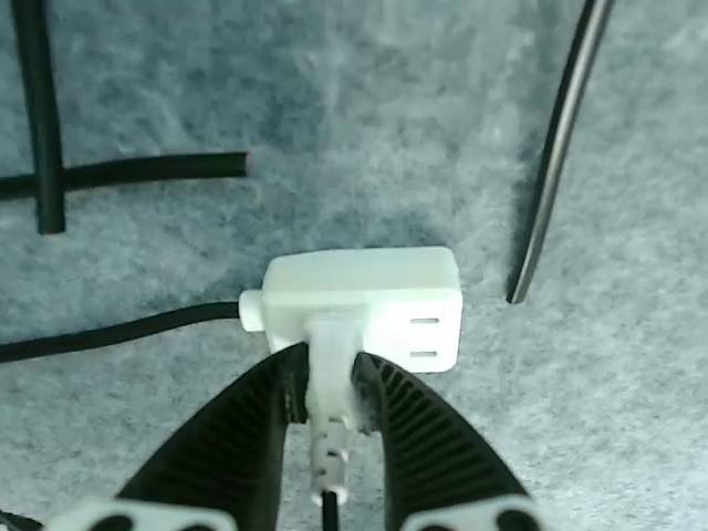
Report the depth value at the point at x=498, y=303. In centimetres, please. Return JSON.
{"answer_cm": 15.7}
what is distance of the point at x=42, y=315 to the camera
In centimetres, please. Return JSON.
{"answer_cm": 15.6}
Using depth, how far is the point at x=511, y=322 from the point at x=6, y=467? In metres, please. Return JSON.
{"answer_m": 0.210}
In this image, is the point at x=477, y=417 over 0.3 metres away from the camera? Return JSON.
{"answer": false}
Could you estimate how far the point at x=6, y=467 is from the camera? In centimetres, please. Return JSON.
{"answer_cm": 20.3}
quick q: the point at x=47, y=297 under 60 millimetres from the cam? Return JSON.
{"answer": false}
